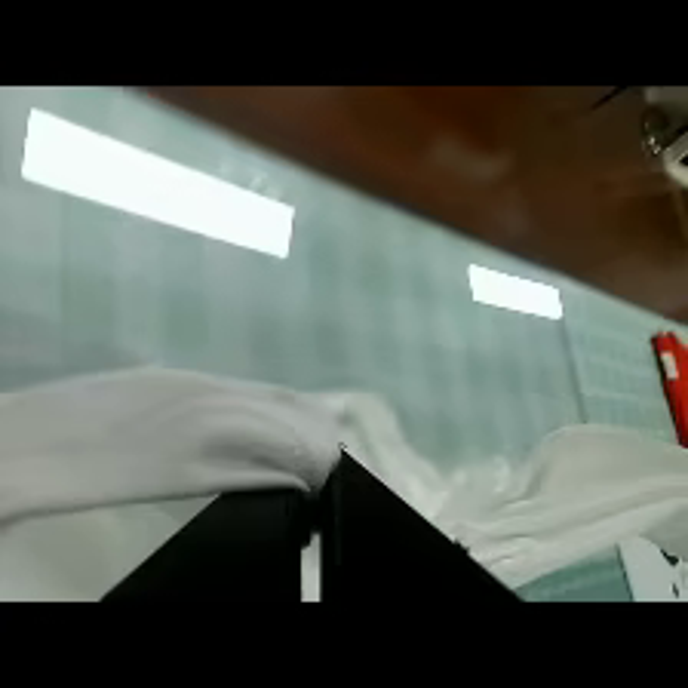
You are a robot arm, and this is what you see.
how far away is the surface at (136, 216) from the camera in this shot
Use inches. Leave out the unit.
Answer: 20.8
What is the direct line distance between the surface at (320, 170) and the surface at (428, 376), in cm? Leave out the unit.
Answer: 22.3
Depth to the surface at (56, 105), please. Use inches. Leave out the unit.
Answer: 20.1
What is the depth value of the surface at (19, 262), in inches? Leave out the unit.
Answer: 18.0
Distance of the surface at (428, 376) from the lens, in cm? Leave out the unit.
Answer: 71.6
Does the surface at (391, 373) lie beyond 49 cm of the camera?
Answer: Yes
